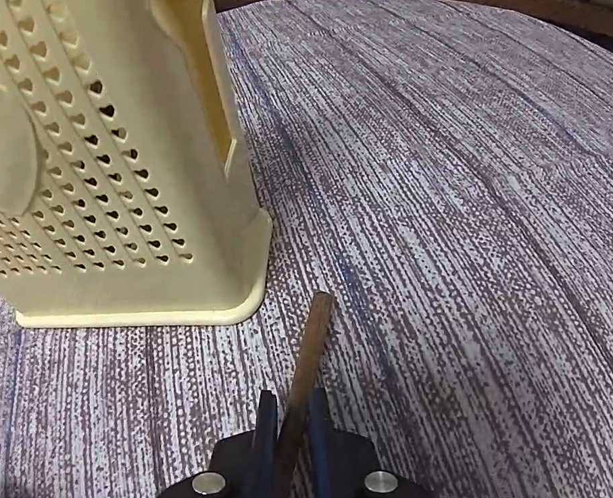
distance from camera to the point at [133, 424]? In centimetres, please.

I'd say 13.2 cm.

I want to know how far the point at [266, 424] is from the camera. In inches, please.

That's 3.8 in.

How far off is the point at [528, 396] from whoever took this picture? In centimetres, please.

Somewhere near 11.9 cm.

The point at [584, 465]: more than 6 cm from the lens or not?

yes

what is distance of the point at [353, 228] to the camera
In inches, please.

7.1 in, roughly.

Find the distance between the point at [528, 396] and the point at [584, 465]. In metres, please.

I get 0.033 m.

